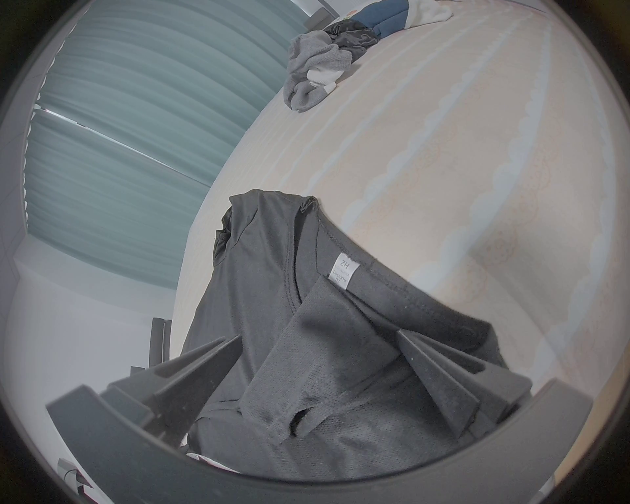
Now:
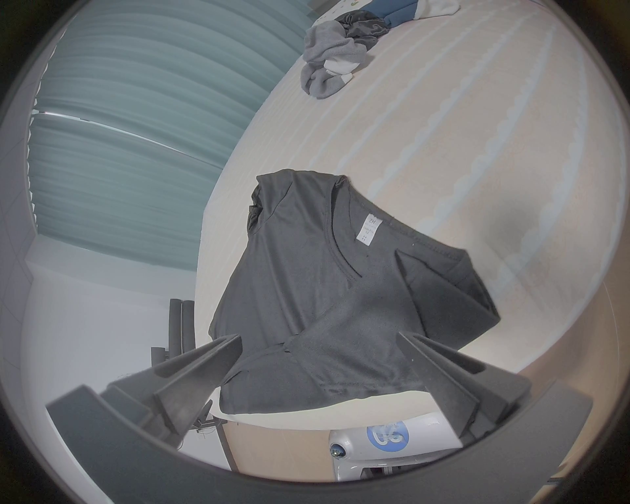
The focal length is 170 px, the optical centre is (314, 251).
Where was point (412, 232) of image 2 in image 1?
[405, 285]
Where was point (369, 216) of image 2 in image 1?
[341, 255]
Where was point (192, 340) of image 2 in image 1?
hidden
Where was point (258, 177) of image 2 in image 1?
[230, 198]
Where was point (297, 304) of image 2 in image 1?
[252, 362]
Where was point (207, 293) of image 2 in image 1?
[181, 320]
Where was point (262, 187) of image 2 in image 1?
[232, 209]
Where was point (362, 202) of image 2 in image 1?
[333, 234]
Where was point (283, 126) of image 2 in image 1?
[264, 143]
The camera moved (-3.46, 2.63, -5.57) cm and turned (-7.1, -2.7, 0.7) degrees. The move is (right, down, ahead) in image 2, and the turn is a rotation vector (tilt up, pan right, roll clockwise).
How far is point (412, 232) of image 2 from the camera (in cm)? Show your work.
Match in image 1: (405, 285)
Lens distortion: too large to triangulate
Depth by eye ≈ 14.9 cm
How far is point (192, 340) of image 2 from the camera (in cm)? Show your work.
Match in image 1: hidden, so can't triangulate
Depth by eye ≈ 168.4 cm
